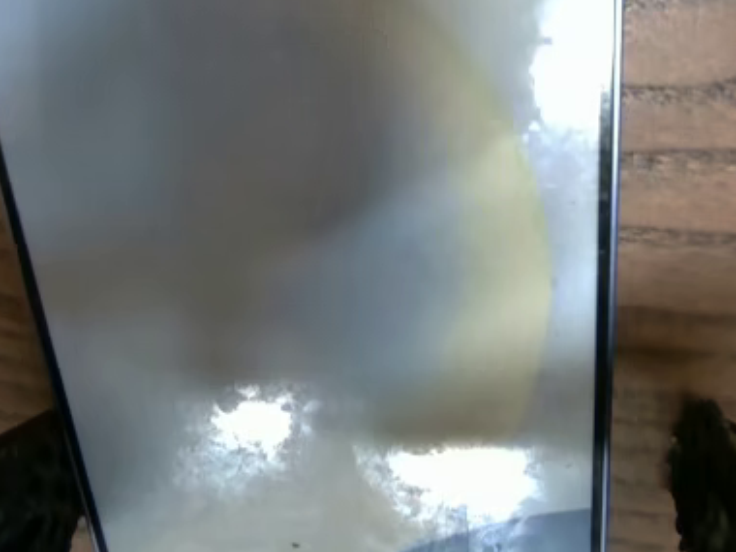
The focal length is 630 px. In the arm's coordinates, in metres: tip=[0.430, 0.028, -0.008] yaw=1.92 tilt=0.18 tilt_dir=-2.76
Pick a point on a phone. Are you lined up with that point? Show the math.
Phone: at (314, 202)
Going straight down, the gripper lands at: (384, 444)
Offset right in the image: about -0.009 m
Offset up in the image: about 0.039 m
Image right, in the arm's axes = (cos(yaw), sin(yaw)) = (cos(1.92), sin(1.92)) = (-0.342, 0.940)
Image up, in the arm's axes = (-sin(yaw), cos(yaw)) = (-0.940, -0.342)
Move = offset right * image right + offset up * image up = -0.009 * (-0.342, 0.940) + 0.039 * (-0.940, -0.342) = (-0.034, -0.022) m
Goal = tip + move = (0.430, 0.028) + (-0.034, -0.022) = (0.396, 0.006) m
Length of the move = sqrt((-0.034)^2 + (-0.022)^2) = 0.040 m
Lined up (within 0.02 m)? 0.040 >= 0.02, so no
